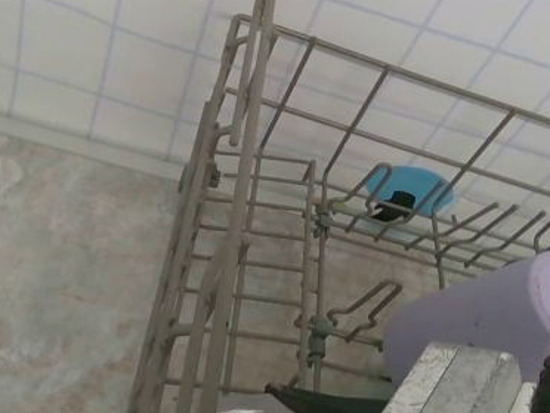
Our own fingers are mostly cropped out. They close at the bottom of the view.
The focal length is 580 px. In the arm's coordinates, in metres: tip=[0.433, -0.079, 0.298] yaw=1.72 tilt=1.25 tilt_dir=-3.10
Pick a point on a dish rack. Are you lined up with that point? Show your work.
Dish rack: pixel (281, 273)
Where the gripper would land if lowered vertically: below the picture
Offset right in the picture ≈ 0.115 m
Offset up in the picture ≈ 0.240 m
Picture right, in the arm's axes = (cos(yaw), sin(yaw)) = (cos(1.72), sin(1.72)) = (-0.149, 0.989)
Picture up, in the arm's axes = (-sin(yaw), cos(yaw)) = (-0.989, -0.149)
Move = offset right · picture right + offset up · picture up = 0.115 · (-0.149, 0.989) + 0.240 · (-0.989, -0.149) = (-0.254, 0.078) m
Target = tip + move = (0.433, -0.079) + (-0.254, 0.078) = (0.179, -0.001) m
Length of the move = √((-0.254)² + 0.078²) = 0.266 m
Lined up (within 0.02 m)? 0.266 ≥ 0.02, so no
